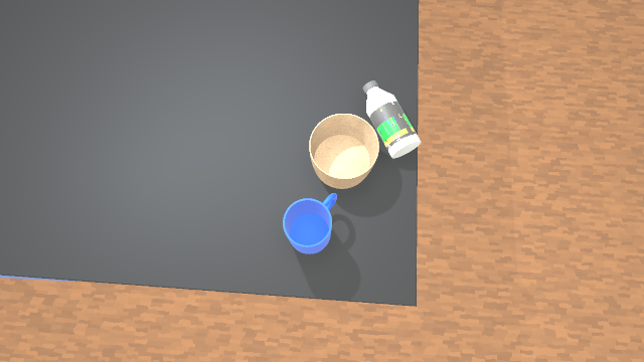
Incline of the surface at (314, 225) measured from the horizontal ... 0 degrees
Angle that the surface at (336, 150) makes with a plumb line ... 90 degrees
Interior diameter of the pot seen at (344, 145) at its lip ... 0.121 m
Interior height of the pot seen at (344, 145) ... 0.085 m
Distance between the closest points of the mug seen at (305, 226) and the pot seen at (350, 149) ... 0.022 m
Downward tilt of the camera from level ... 74 degrees
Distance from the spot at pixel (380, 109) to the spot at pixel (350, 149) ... 0.099 m
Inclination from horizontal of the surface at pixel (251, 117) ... 0 degrees
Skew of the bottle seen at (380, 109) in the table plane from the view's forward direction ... 26 degrees
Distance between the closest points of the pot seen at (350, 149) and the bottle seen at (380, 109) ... 0.025 m
